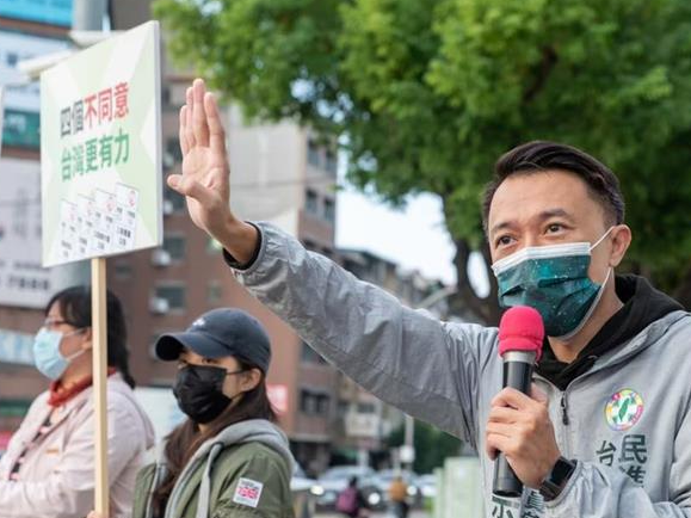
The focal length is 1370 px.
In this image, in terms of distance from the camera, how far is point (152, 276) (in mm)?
65074

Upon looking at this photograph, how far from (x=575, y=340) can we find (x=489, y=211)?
1.00 ft

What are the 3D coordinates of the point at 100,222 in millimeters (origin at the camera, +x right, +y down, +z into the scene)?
(-765, -114, 4268)

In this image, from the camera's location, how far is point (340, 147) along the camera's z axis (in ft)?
56.1

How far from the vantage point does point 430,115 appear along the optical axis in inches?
599

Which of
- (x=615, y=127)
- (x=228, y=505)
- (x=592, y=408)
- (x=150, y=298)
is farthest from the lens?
(x=150, y=298)

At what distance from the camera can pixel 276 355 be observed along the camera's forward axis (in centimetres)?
6523

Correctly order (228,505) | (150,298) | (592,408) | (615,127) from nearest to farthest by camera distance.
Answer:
(592,408), (228,505), (615,127), (150,298)

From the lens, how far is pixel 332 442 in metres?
71.8

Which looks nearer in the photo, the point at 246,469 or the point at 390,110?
the point at 246,469

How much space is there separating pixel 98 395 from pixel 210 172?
1.51 m

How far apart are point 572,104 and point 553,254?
1292 centimetres

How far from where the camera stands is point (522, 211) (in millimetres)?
2498

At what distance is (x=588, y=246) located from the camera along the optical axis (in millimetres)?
2459

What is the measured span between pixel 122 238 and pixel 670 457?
222cm

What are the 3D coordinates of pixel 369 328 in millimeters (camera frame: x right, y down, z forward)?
(47, 138, 2703)

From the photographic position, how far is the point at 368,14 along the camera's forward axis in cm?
1545

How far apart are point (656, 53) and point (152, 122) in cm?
1166

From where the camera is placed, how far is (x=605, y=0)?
48.0 feet

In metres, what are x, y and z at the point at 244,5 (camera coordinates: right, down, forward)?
(-1.23, -3.06, 16.59)

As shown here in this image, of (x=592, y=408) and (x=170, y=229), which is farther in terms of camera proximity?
(x=170, y=229)

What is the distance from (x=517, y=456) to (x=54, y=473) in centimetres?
269

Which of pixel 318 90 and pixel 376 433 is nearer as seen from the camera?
pixel 318 90
